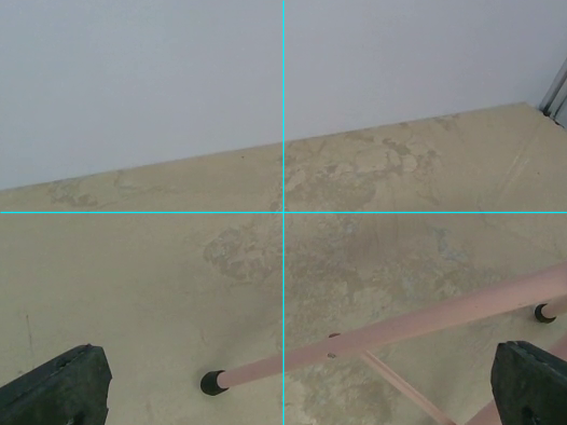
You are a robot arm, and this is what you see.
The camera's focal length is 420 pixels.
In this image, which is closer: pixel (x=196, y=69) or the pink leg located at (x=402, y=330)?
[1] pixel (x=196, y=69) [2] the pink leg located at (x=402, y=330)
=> 2
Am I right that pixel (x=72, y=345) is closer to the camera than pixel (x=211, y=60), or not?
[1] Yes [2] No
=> 1
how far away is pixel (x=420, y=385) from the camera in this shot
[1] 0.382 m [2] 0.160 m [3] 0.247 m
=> 1
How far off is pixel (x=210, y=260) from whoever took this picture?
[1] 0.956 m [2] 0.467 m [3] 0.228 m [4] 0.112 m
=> 2
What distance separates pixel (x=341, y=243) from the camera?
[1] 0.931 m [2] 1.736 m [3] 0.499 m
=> 3
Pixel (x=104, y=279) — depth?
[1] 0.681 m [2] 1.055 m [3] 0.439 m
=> 3
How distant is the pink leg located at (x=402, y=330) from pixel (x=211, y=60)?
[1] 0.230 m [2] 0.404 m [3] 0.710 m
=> 2
